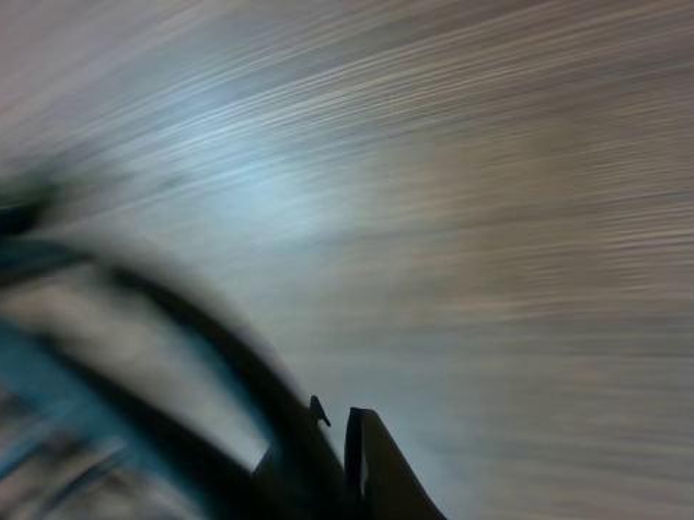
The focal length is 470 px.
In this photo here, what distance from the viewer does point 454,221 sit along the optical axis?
0.255 metres

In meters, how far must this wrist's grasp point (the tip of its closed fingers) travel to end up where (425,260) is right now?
0.181

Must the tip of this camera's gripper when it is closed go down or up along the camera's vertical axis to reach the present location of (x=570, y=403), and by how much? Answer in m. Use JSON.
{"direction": "down", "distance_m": 0.041}

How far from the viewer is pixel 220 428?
0.363 m

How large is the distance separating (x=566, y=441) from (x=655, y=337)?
0.240ft

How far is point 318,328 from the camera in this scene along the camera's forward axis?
1.002ft

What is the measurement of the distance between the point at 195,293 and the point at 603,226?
26.6cm

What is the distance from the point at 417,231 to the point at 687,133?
0.130m

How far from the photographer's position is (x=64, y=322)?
0.422 m

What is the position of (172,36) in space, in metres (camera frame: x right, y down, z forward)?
(-0.116, -0.149, 0.309)

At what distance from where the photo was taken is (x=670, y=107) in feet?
0.674

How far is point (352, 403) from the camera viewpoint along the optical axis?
1.004 feet

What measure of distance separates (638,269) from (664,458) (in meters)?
0.098

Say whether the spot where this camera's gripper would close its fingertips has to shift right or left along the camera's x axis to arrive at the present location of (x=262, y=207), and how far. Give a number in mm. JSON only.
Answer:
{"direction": "left", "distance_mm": 53}

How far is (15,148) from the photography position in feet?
1.319

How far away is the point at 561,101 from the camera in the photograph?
0.730ft

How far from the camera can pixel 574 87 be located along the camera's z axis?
0.718 ft

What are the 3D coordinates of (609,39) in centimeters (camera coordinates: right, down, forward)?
(11.7, -9.9, 21.0)

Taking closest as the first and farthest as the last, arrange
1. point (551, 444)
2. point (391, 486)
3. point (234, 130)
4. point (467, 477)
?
point (391, 486) < point (551, 444) < point (467, 477) < point (234, 130)

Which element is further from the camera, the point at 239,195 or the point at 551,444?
the point at 239,195

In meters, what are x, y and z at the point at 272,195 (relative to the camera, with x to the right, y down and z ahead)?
(-0.048, -0.041, 0.300)

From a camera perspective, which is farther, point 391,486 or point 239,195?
point 239,195

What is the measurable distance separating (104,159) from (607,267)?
0.349 m

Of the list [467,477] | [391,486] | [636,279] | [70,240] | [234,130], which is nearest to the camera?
[391,486]

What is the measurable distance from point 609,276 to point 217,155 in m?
0.242

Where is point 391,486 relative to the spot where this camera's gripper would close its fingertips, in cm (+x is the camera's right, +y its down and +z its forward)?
(0.8, -0.5, -3.3)
